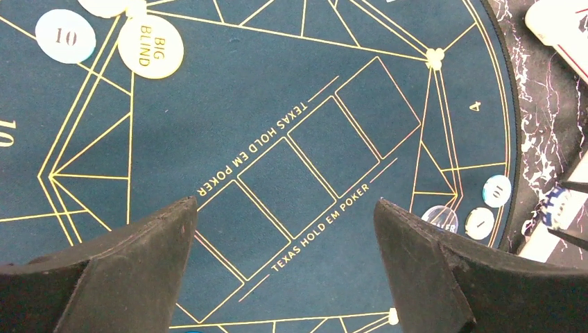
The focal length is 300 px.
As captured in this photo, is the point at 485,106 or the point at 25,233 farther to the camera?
the point at 485,106

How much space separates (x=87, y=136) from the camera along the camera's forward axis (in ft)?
0.818

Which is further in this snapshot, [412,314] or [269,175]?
[269,175]

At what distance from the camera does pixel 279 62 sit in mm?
279

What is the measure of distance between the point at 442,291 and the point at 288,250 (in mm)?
234

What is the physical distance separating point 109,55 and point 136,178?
104 mm

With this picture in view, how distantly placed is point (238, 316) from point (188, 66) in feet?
0.811

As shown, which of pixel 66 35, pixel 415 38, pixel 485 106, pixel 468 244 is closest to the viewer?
pixel 468 244

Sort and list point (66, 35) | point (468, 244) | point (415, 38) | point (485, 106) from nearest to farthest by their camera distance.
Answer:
point (468, 244), point (66, 35), point (415, 38), point (485, 106)

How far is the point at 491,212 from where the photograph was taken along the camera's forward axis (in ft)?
1.194

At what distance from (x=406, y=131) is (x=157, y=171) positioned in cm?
25.4

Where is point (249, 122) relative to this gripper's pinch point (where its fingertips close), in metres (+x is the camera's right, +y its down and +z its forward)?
(-0.034, -0.061, 0.131)

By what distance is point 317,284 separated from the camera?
0.323 meters

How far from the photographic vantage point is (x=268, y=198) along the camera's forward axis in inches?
11.64

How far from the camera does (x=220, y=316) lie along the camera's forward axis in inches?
11.85

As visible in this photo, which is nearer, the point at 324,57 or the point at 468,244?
the point at 468,244

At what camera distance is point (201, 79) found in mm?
265

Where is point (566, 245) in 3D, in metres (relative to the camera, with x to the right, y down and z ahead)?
(0.388, 0.106, 0.413)

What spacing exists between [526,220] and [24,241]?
553 mm

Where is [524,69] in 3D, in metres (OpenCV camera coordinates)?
(0.283, -0.120, 0.354)

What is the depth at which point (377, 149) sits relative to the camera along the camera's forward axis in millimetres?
317

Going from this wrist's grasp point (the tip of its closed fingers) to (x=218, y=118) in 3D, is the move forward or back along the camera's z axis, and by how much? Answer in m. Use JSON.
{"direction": "forward", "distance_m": 0.124}

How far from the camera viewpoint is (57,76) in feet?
0.781

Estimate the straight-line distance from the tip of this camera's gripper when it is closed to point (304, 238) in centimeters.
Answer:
17.2

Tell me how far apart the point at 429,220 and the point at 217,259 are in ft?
0.780

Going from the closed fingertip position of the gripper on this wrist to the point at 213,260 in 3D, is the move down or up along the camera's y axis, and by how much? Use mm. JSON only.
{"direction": "down", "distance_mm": 71}

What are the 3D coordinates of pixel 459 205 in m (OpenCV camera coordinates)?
(0.203, 0.042, 0.354)
